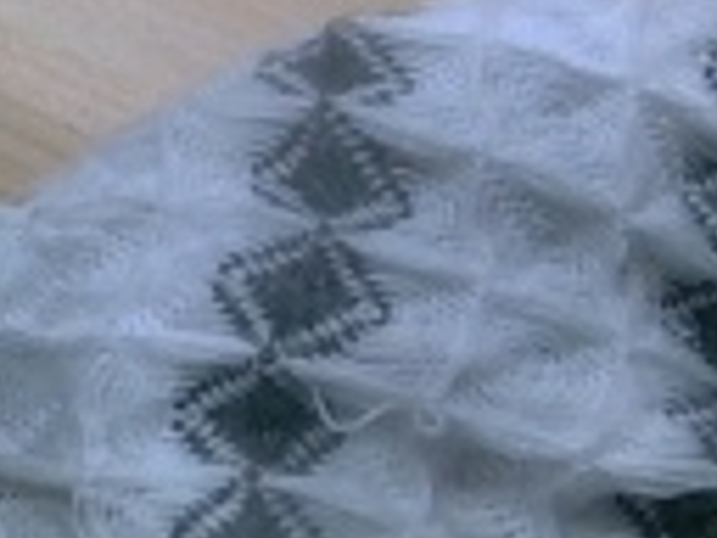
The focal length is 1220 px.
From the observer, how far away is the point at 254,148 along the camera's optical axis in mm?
93

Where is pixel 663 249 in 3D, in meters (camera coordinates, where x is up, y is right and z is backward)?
(0.002, 0.023, -0.096)

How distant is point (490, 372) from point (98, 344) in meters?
0.028

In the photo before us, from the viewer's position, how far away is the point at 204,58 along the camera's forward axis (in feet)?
0.414

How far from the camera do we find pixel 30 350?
86 mm

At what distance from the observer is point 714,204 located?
0.318ft

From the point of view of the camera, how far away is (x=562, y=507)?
89 millimetres

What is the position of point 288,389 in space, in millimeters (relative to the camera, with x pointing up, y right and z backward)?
(-8, -5, -86)

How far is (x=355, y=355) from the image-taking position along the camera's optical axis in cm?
8.7

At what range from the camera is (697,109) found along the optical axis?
0.099 meters

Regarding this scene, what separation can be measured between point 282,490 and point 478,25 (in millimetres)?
41

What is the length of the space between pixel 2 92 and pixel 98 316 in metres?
0.046

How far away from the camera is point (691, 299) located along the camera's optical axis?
96 millimetres

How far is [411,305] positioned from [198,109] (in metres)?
0.023

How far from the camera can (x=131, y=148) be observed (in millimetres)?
95

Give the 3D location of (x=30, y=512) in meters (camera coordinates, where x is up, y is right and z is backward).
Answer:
(-0.016, -0.022, -0.082)
